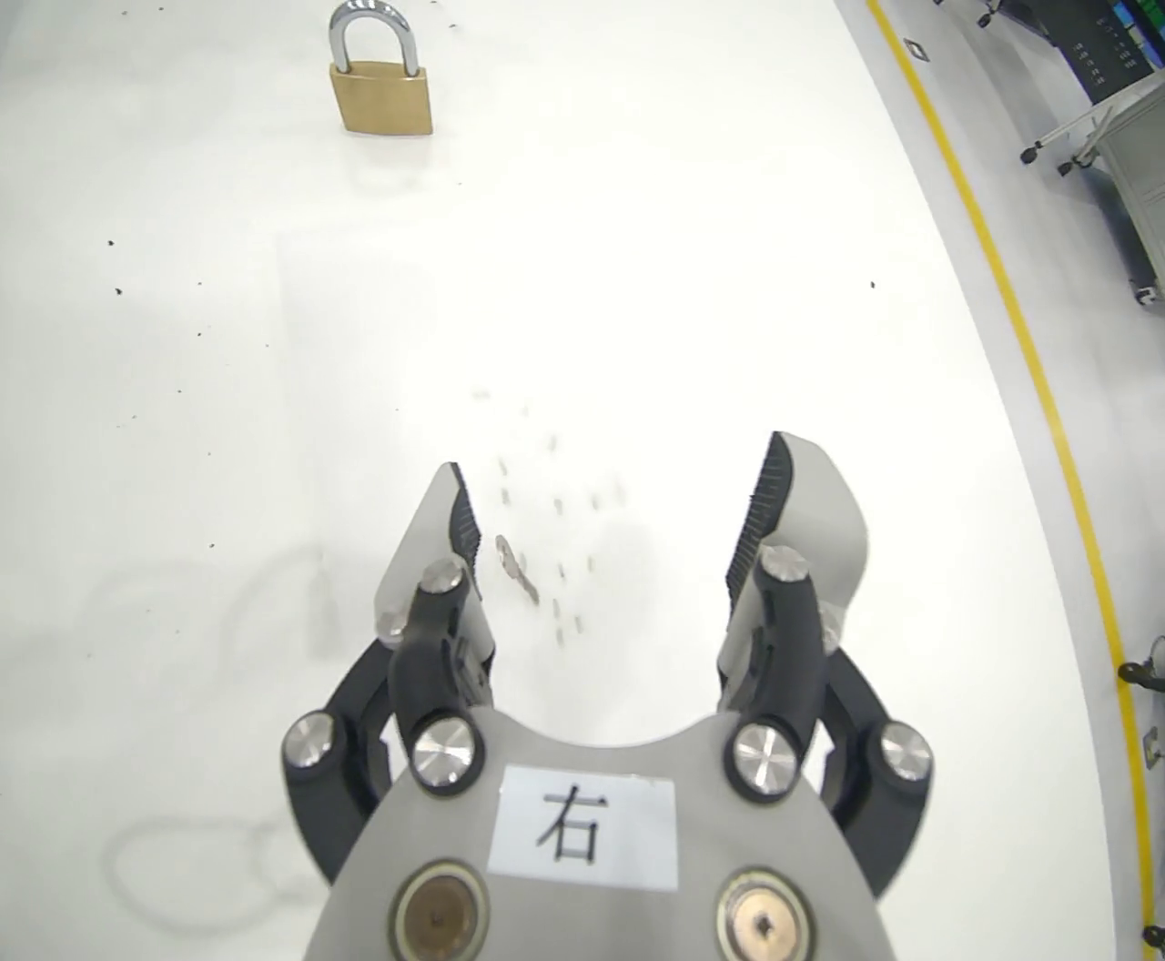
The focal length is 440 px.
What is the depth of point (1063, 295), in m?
1.68
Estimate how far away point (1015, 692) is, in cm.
24.8
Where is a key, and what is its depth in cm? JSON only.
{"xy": [517, 569], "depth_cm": 19.4}
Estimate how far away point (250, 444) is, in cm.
18.0
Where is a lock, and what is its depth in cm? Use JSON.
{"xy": [382, 93], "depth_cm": 20.5}
